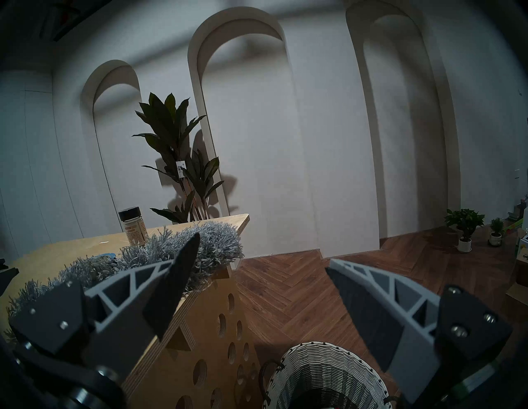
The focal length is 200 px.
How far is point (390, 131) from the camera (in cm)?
160.1
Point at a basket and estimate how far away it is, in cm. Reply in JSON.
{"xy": [318, 375], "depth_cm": 60.5}
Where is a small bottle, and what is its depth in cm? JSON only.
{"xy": [131, 218], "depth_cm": 38.7}
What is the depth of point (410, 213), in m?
1.73
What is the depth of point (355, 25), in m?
1.43
